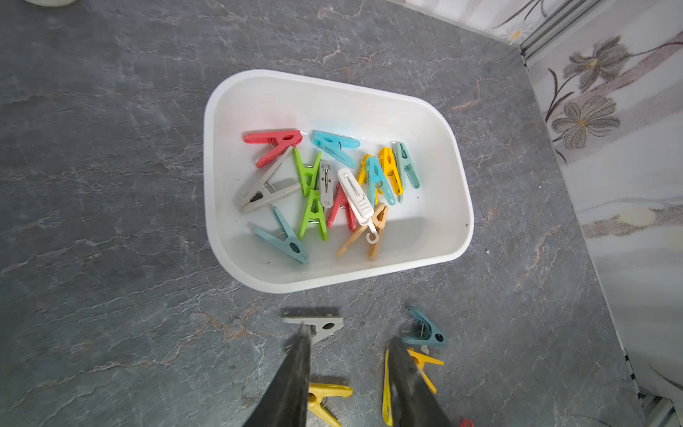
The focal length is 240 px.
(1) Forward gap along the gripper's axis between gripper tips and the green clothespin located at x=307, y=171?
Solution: About 170 mm.
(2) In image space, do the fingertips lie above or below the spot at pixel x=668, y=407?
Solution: Above.
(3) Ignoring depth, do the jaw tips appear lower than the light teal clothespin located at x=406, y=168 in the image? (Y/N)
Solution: Y.
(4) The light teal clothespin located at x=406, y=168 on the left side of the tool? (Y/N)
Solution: N.
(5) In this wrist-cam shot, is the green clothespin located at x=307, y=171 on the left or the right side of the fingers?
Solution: Left.
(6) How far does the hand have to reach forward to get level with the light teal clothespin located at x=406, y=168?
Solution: About 230 mm.
